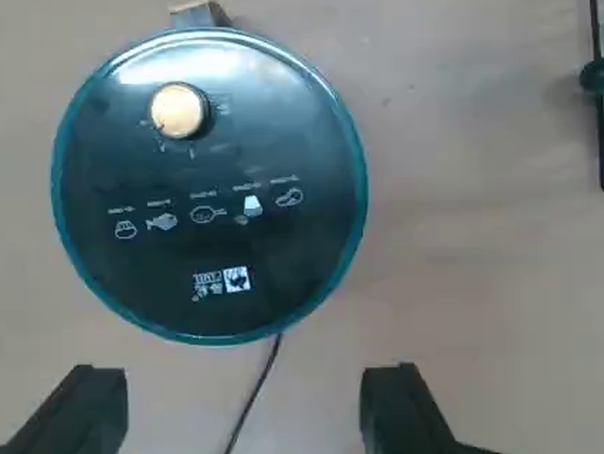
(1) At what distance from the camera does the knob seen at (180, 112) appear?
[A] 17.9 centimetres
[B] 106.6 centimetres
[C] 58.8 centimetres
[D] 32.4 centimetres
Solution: [D] 32.4 centimetres
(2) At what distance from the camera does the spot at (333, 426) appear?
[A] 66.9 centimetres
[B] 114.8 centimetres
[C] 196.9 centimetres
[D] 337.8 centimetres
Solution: [A] 66.9 centimetres
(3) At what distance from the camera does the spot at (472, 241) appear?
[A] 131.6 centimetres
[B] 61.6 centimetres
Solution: [B] 61.6 centimetres
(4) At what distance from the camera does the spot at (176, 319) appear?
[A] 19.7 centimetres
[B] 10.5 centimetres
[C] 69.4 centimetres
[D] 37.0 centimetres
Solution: [D] 37.0 centimetres
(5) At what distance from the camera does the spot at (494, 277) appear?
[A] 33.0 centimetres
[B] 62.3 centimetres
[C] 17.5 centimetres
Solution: [B] 62.3 centimetres
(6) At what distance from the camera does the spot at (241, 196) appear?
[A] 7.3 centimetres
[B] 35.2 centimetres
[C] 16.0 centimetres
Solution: [B] 35.2 centimetres
